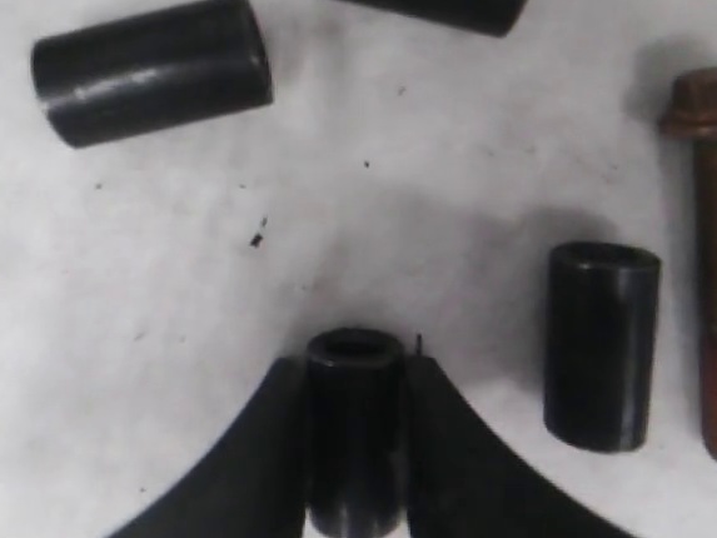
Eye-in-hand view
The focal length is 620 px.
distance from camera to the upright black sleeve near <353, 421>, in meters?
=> approx. 0.104 meters
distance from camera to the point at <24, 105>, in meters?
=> approx. 0.108 meters
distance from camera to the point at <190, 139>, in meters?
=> approx. 0.111 meters
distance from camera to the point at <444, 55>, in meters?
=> approx. 0.110 meters
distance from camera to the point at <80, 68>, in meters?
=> approx. 0.091 meters
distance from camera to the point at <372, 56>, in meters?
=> approx. 0.109 meters
